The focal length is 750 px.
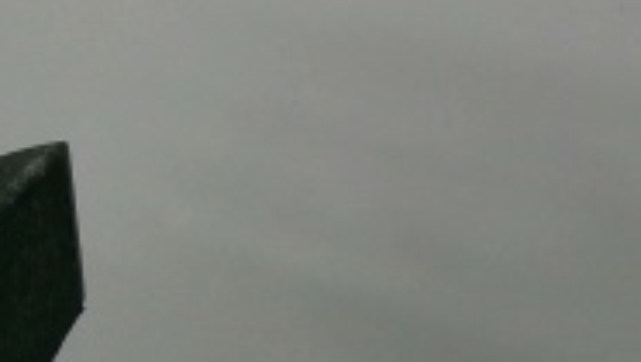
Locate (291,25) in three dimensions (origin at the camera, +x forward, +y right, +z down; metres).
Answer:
(0.186, -0.007, -0.039)

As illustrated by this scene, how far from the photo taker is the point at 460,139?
0.166m

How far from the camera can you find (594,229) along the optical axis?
15.3 centimetres

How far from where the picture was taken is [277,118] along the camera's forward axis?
17.0 cm

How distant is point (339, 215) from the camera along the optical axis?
157mm

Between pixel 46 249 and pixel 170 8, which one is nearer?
pixel 46 249

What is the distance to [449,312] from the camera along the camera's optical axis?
145mm

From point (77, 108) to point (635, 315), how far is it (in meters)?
0.127

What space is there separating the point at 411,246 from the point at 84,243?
0.066m

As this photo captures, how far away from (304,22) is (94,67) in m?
0.052

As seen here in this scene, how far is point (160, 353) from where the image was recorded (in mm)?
142

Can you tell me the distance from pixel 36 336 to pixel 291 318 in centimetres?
6.5

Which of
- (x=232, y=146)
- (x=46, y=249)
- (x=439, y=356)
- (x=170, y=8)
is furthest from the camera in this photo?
(x=170, y=8)

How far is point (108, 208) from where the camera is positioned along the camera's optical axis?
6.24 inches

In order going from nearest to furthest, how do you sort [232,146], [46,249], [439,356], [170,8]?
[46,249] → [439,356] → [232,146] → [170,8]

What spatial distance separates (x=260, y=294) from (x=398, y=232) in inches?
1.20

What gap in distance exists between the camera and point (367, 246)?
0.500ft

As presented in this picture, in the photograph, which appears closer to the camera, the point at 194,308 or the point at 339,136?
the point at 194,308

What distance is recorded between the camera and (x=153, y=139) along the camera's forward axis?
0.168 meters

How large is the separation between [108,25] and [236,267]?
76 millimetres

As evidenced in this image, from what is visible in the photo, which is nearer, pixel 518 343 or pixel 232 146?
pixel 518 343

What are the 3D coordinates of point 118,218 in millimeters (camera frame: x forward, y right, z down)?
(157, -42, 8)

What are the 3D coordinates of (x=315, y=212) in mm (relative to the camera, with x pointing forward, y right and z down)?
(157, -1, 6)
